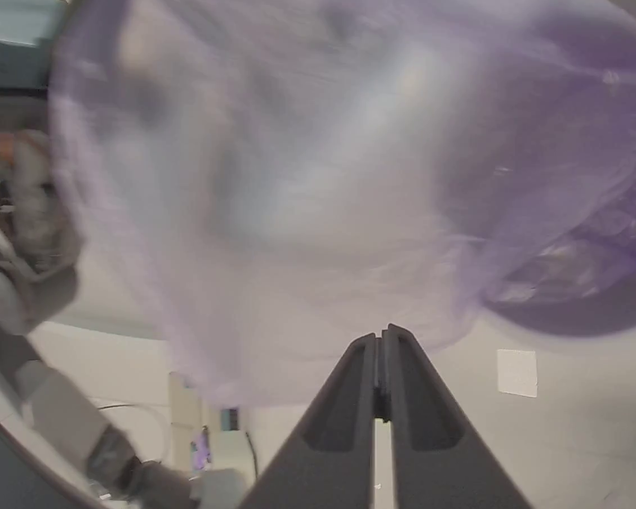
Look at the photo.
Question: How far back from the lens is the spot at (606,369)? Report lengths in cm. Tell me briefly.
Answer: Depth: 22.5 cm.

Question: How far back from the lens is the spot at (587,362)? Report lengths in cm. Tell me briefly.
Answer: Depth: 24.7 cm.

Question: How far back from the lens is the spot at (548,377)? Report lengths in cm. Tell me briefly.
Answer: Depth: 29.2 cm.

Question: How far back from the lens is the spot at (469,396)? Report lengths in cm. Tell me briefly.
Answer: Depth: 40.6 cm.

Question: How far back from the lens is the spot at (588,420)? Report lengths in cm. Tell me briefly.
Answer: Depth: 23.7 cm.

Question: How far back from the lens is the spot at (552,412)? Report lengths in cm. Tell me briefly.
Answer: Depth: 28.2 cm.

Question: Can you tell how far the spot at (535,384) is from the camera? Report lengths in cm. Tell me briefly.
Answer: About 30.9 cm.

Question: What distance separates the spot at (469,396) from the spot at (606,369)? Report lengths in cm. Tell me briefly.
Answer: The distance is about 21.6 cm.

